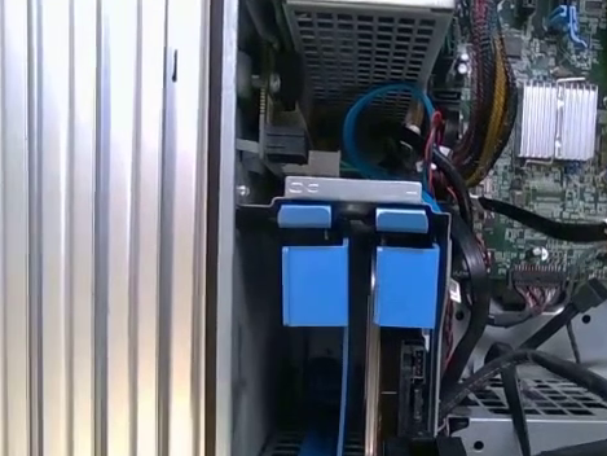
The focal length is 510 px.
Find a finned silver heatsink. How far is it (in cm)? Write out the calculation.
Position in the image: (557, 130)
Edges: (555, 158), (558, 82)
Size in the image = √((558 - 555)² + (158 - 82)²) = 76 px
True size ≈ 4.3 cm
Depth = focal length × true size / size in the image = 510 × 4.3 / 76 = 28.9 cm
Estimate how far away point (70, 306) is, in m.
0.31
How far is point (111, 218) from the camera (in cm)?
30.8
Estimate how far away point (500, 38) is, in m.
0.22
